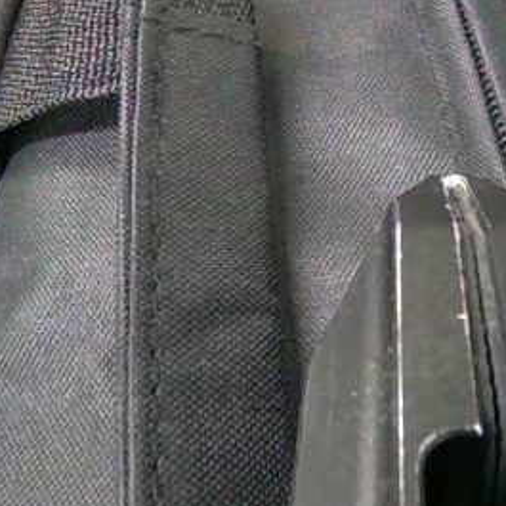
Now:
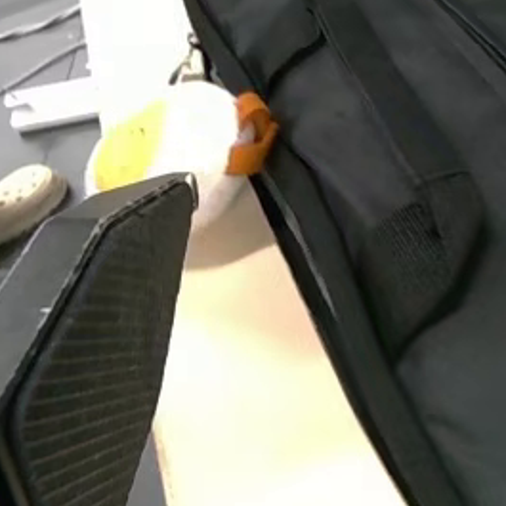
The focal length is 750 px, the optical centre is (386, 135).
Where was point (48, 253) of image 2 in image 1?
on the gripper
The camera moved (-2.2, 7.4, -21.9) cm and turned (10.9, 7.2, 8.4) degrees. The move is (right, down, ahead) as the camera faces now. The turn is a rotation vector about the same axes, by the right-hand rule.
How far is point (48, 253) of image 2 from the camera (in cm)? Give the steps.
Match in image 1: it moves with the camera, so can't triangulate
Estimated depth ≈ 7.3 cm
